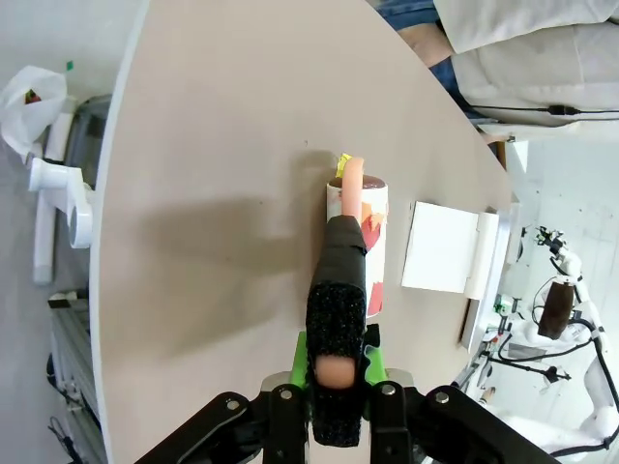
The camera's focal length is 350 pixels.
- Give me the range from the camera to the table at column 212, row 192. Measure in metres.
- 0.186 metres
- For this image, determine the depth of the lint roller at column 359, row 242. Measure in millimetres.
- 156 millimetres
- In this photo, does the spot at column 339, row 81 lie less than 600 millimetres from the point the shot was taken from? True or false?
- True
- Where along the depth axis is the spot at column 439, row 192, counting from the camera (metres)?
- 0.457 metres
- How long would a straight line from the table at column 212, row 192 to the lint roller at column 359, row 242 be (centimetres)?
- 8.6 centimetres
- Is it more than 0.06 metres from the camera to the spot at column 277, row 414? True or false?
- True
